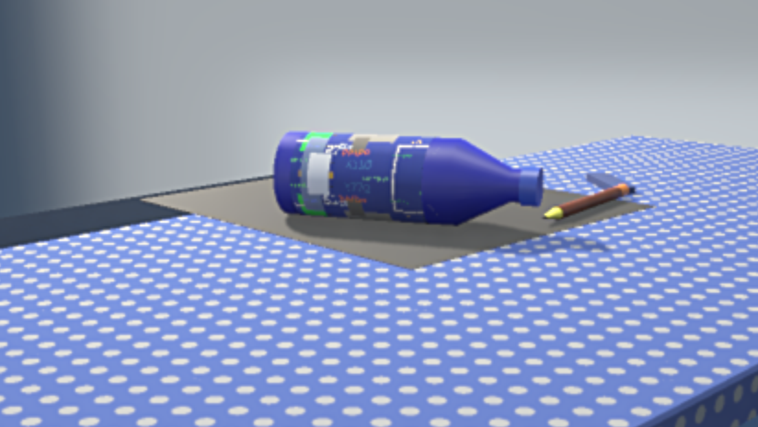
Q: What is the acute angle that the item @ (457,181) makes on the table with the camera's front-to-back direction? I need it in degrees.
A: 70
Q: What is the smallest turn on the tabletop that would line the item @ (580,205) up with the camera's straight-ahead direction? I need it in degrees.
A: 37
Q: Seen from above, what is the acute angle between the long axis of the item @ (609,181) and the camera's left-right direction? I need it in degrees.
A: 82
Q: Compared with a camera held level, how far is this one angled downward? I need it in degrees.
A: 12
